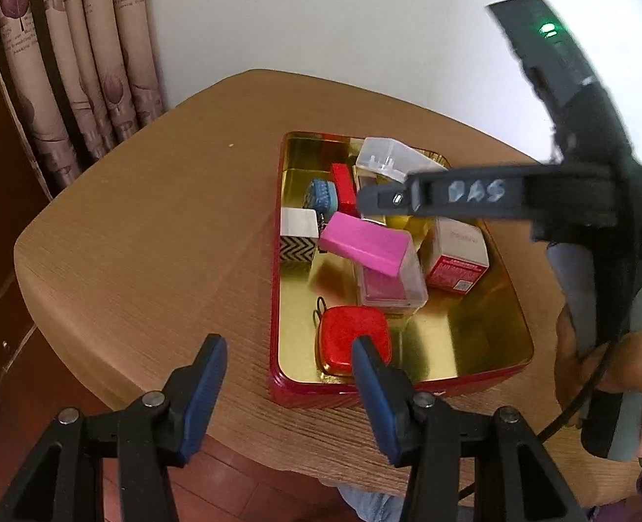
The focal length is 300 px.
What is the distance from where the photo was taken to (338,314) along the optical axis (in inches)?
7.54

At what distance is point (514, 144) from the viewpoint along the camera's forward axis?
47.7 centimetres

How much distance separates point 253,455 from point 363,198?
16.6 centimetres

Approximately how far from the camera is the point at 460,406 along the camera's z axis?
189 mm

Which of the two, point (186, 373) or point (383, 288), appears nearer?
point (186, 373)

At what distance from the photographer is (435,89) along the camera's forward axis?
1.555 ft

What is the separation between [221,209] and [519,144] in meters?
0.558

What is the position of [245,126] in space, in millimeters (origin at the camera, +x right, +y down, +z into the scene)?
(-100, -185, 376)

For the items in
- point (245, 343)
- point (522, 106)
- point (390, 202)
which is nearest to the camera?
point (390, 202)

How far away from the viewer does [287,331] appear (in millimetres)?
211

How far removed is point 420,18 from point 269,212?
0.449m

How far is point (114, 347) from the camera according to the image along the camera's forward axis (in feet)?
0.593

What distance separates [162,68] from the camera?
24.87 inches

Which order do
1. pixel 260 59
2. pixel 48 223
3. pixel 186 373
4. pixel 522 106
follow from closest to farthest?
pixel 186 373, pixel 48 223, pixel 522 106, pixel 260 59

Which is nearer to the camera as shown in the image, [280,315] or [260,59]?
[280,315]

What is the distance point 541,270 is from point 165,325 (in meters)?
0.382

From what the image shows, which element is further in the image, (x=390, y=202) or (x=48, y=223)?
(x=48, y=223)

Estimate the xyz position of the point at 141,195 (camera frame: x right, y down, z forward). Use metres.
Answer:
(-0.190, -0.070, 0.276)

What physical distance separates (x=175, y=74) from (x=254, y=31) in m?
0.292

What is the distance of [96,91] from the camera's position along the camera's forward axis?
49.7 cm

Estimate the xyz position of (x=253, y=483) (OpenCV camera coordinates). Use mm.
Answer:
(-144, 536, 568)

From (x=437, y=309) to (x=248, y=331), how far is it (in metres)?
0.152

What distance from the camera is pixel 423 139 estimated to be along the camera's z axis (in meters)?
0.412
